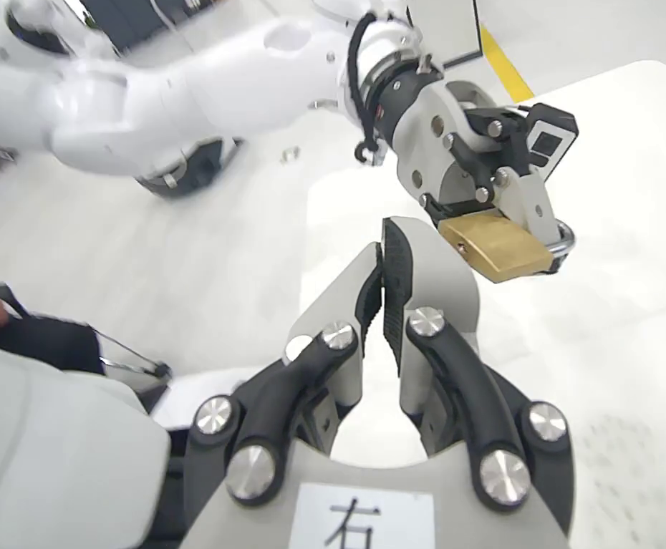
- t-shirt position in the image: not in this picture
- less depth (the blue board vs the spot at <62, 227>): not in this picture
- which farther the spot at <51, 280> vs the padlock: the spot at <51, 280>
